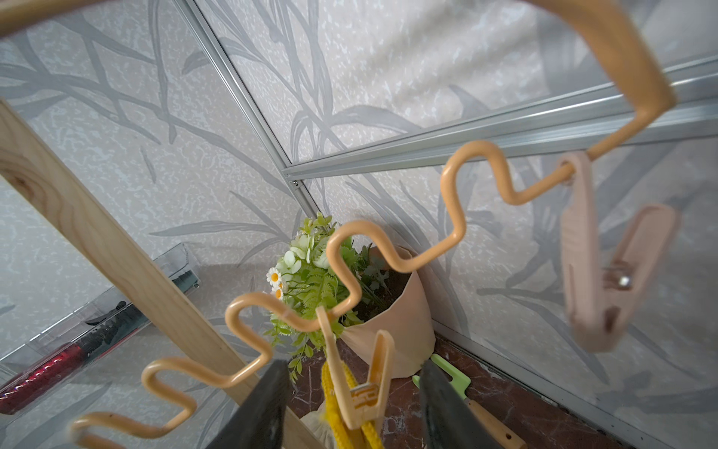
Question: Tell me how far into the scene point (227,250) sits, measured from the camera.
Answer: 0.643 m

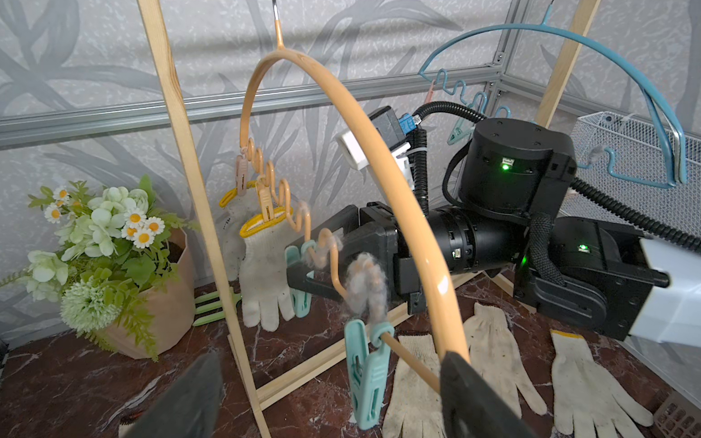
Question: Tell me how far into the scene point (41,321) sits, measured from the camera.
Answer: 0.573 m

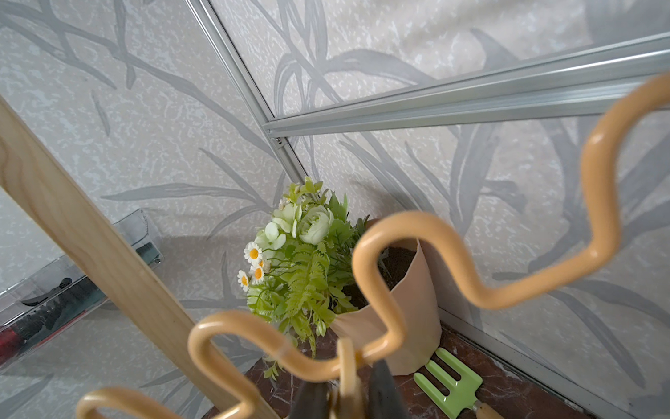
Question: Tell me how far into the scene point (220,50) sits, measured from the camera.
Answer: 0.597 m

